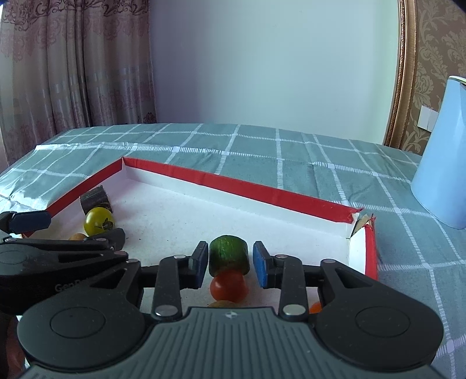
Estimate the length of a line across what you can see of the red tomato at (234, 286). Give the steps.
Physical span ≈ 2.6 cm
Endpoints: (210, 284), (248, 288)
Apparent span = √((248 − 210)² + (288 − 284)²) = 38 px
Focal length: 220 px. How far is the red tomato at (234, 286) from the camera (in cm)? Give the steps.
Distance = focal length × physical span / apparent span = 220 × 2.6 / 38 = 15.1 cm
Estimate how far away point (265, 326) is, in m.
0.051
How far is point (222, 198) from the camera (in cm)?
24.5
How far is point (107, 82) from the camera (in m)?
0.806
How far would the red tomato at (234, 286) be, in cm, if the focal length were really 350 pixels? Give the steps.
Distance = focal length × physical span / apparent span = 350 × 2.6 / 38 = 23.9 cm
